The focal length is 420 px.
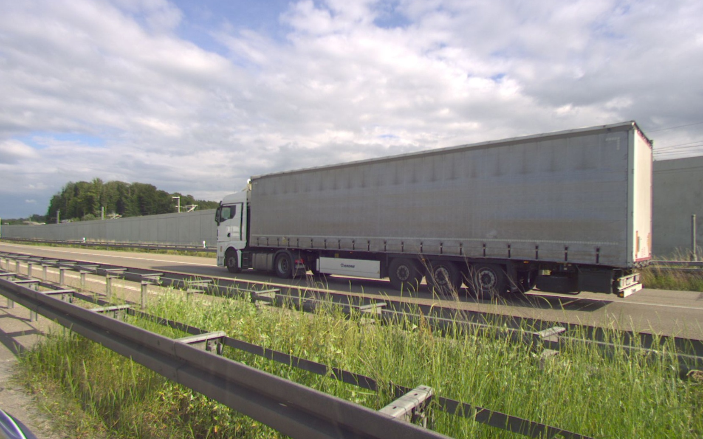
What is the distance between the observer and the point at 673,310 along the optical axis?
917 cm

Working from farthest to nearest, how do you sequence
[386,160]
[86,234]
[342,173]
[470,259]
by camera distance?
[86,234] → [342,173] → [386,160] → [470,259]

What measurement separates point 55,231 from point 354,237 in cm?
8037

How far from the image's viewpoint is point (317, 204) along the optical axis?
584 inches

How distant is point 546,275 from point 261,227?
10.7 metres

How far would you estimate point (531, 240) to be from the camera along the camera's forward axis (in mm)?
9886

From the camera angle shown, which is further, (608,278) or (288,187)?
(288,187)

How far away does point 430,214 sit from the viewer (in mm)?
11822

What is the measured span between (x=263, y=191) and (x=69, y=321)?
10.5m

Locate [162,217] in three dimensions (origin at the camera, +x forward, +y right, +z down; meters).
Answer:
(53.80, -23.81, -0.30)

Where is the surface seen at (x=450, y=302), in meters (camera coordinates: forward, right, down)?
(10.53, 2.48, 2.03)

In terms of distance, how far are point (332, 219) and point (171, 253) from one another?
33595mm

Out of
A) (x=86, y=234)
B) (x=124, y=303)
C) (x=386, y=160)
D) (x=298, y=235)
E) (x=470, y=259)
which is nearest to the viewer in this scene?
(x=470, y=259)

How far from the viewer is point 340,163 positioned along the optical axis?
14223 mm

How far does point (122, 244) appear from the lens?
49.4m

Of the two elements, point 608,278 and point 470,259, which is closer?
point 470,259

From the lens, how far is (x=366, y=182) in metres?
13.5

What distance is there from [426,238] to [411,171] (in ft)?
6.43

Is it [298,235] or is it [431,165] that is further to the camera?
[298,235]

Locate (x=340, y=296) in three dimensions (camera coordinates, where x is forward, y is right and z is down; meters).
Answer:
(11.24, -0.30, 1.99)

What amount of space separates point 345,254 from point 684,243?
34.9 ft

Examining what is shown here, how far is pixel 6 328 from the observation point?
269 inches

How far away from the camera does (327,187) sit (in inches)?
576
